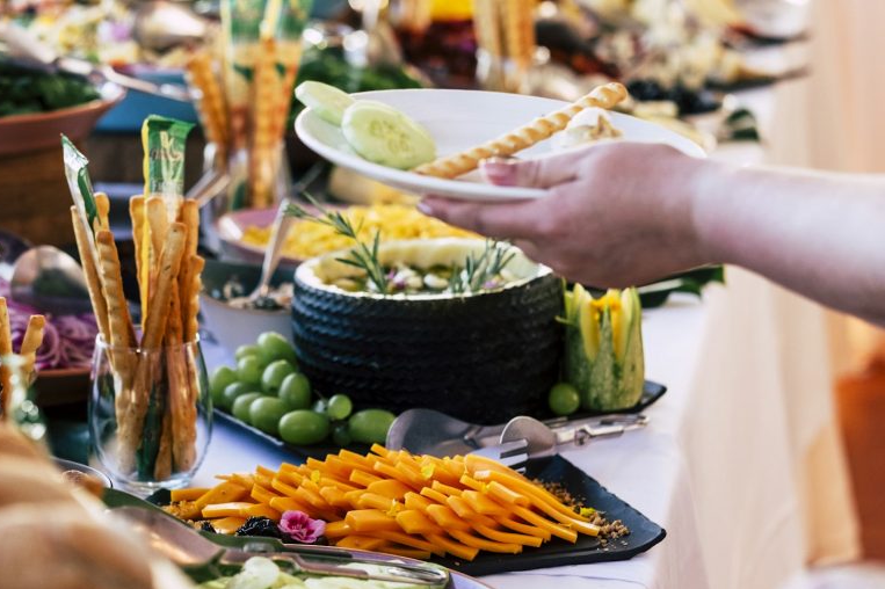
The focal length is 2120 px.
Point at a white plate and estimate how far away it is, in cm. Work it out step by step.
Position in the image: (459, 136)
Endpoints: (303, 139), (693, 143)
Span in pixels = √((693 - 303)² + (143 - 139)²) = 390 px
Physical span ≈ 24.1 cm
Depth = focal length × physical span / span in pixels = 2120 × 24.1 / 390 = 131.0 cm
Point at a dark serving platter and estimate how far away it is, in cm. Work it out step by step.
Position in the image: (526, 558)
Endpoints: (108, 502), (665, 530)
Span in pixels = √((665 - 108)² + (530 - 502)²) = 558 px
Physical span ≈ 32.9 cm
Depth = focal length × physical span / span in pixels = 2120 × 32.9 / 558 = 125.0 cm
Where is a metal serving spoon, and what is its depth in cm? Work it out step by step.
Position in the image: (289, 554)
Endpoints: (113, 513), (447, 580)
Span in pixels = √((447 - 113)² + (580 - 513)²) = 341 px
Physical span ≈ 17.8 cm
Depth = focal length × physical span / span in pixels = 2120 × 17.8 / 341 = 110.7 cm
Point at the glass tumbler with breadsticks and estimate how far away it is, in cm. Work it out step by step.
Position in the image: (151, 350)
Endpoints: (142, 195), (151, 492)
Span in pixels = √((151 - 142)² + (492 - 195)²) = 297 px
Physical span ≈ 17.8 cm
Depth = focal length × physical span / span in pixels = 2120 × 17.8 / 297 = 127.1 cm
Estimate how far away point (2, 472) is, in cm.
84.4
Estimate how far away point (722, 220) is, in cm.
114.5
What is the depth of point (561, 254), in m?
1.19
